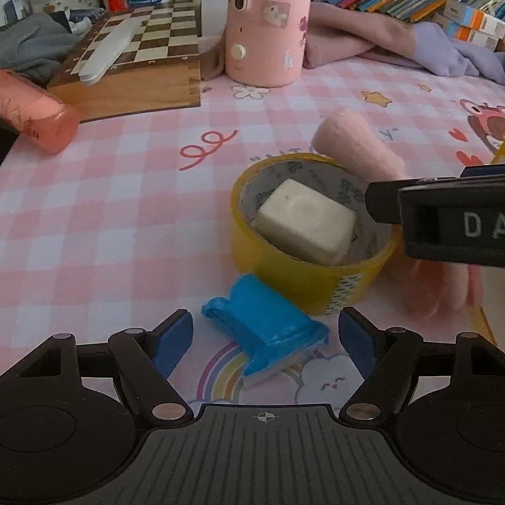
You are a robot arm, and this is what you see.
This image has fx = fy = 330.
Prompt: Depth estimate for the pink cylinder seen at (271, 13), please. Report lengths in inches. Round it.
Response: 10 in

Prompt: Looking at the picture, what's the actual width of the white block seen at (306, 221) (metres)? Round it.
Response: 0.04 m

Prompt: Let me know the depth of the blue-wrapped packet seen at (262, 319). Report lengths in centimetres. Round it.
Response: 14 cm

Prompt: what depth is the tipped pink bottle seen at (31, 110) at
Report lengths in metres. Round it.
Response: 0.20 m

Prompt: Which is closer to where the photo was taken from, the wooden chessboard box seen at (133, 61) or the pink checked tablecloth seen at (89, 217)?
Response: the pink checked tablecloth

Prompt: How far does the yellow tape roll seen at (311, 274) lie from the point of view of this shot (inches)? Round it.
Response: 6 in

